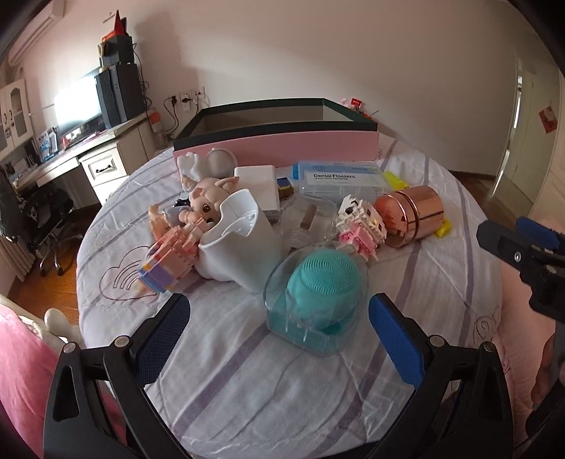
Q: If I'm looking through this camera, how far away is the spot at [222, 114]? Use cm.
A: It's roughly 41.7 cm from the lens.
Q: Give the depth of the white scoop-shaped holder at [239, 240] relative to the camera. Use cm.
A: About 12.2 cm from the camera.
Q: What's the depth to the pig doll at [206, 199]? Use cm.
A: I'd estimate 16.9 cm.
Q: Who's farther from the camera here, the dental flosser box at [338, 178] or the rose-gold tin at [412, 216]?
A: The dental flosser box is farther.
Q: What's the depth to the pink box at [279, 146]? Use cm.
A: About 26.5 cm.
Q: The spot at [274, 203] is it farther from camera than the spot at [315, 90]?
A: No
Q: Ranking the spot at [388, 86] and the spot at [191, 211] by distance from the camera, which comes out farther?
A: That would be the spot at [388, 86].
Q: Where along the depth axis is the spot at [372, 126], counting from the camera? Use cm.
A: Depth: 26.3 cm.
